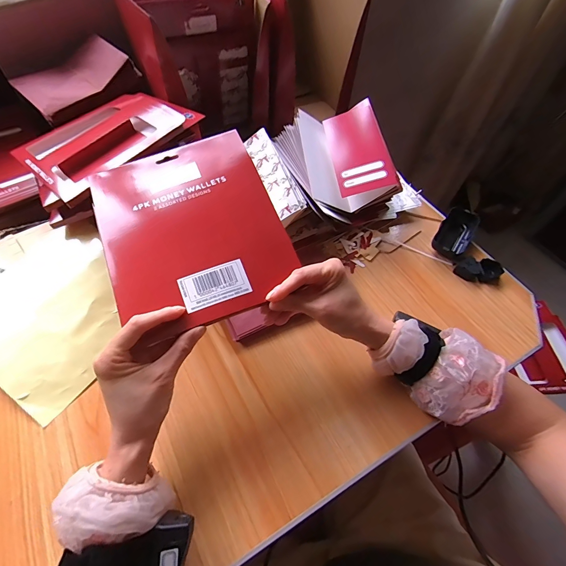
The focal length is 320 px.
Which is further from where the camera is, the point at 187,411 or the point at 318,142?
the point at 318,142

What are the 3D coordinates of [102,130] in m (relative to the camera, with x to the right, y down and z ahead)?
(-0.273, -0.230, 0.480)

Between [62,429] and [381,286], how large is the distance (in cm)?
46.2

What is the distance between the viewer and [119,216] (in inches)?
14.21

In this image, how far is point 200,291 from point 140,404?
0.12m

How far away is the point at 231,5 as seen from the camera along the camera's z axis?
21.02 inches

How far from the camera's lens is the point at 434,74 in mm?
1178

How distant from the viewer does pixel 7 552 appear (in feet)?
0.99

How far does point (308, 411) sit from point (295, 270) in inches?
6.99

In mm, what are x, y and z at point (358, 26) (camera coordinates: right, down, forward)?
(147, -500, 618)

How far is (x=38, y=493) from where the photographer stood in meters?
0.33

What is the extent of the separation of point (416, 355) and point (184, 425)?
281 millimetres

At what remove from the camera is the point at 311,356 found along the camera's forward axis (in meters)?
0.43

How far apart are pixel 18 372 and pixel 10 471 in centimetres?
10.8

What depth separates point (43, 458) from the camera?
0.35 meters

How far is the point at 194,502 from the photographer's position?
0.33 metres

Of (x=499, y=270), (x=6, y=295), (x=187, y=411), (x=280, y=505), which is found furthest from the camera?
(x=499, y=270)

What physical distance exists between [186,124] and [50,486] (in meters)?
0.49

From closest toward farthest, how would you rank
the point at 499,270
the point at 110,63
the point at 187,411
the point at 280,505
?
the point at 280,505, the point at 187,411, the point at 499,270, the point at 110,63

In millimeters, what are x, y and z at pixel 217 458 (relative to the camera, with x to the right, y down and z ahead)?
(-74, 197, 356)

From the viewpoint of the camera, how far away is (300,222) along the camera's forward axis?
52.8cm

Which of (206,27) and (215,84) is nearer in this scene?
(206,27)
